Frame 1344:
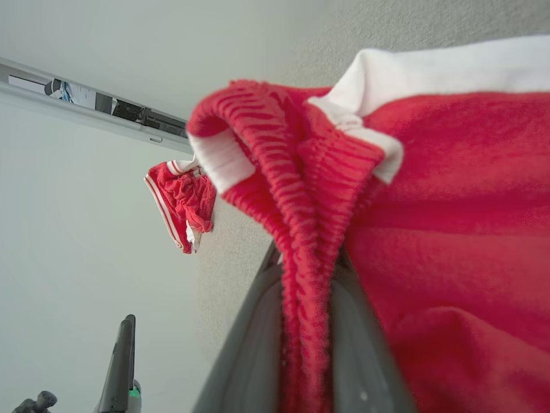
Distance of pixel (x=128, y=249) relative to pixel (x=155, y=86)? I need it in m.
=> 0.577 m.
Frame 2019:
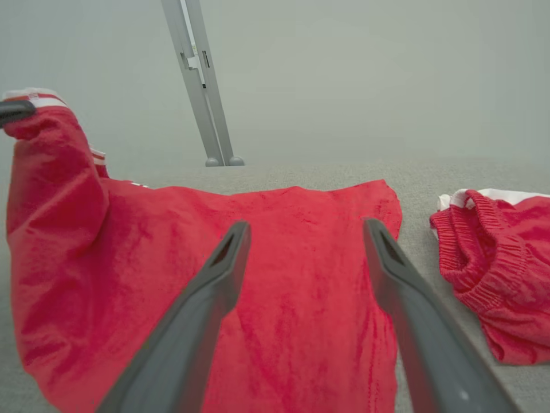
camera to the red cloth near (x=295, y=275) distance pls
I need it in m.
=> 0.234 m.
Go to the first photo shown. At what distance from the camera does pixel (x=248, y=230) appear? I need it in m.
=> 0.368 m.
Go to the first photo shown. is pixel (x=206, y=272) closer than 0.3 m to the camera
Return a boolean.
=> False
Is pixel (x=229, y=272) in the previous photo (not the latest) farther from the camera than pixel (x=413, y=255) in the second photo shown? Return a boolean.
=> True
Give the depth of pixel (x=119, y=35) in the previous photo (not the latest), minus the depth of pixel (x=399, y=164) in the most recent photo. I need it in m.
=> 0.410 m.
